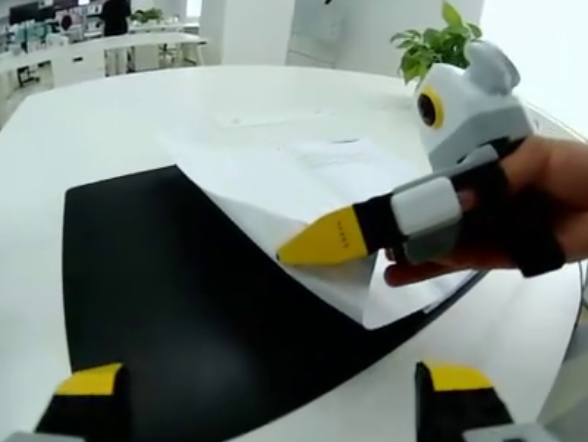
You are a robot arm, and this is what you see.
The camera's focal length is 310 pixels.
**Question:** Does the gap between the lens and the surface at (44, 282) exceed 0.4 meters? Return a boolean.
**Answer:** false

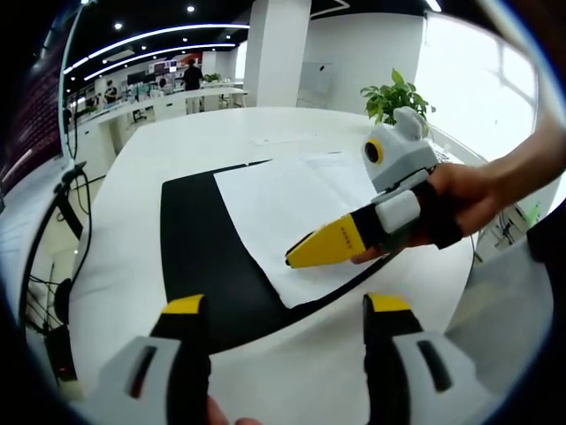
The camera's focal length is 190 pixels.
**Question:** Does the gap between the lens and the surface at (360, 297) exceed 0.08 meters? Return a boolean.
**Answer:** true

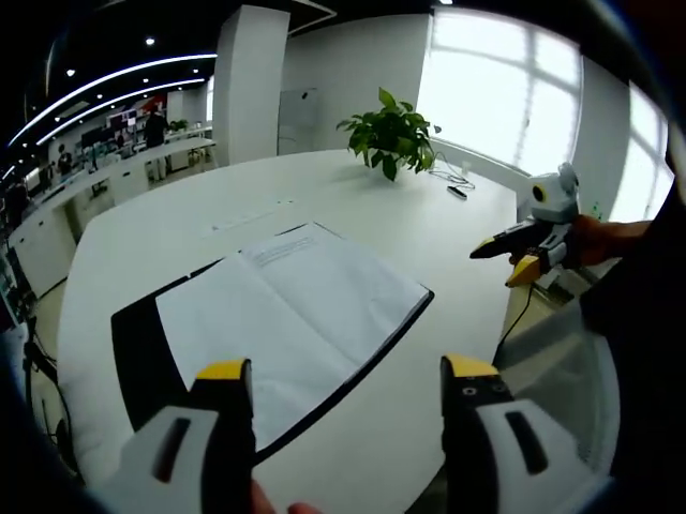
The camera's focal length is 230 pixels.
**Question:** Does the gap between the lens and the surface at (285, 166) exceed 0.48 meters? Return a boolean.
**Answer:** true

